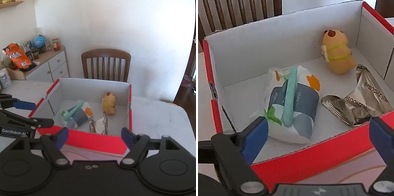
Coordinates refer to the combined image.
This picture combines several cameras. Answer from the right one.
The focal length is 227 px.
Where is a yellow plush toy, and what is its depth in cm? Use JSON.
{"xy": [337, 54], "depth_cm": 37.1}
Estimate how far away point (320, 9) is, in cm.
36.3
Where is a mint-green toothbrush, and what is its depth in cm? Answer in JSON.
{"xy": [289, 98], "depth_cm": 30.6}
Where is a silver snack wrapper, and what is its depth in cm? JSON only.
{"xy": [357, 104], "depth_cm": 31.0}
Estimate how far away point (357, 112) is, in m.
0.31
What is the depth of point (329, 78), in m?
0.40
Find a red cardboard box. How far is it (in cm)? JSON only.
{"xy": [361, 142], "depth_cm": 25.3}
